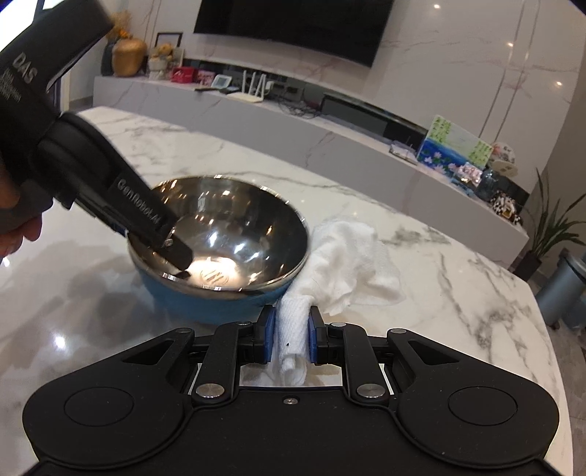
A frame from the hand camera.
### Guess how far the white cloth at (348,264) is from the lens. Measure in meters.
0.153

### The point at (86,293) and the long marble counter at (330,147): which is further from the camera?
long marble counter at (330,147)

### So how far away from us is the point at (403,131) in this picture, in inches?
52.4

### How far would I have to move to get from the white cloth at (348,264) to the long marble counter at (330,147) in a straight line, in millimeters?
1221

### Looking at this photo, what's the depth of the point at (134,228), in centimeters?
12.5

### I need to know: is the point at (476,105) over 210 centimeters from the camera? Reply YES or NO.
NO

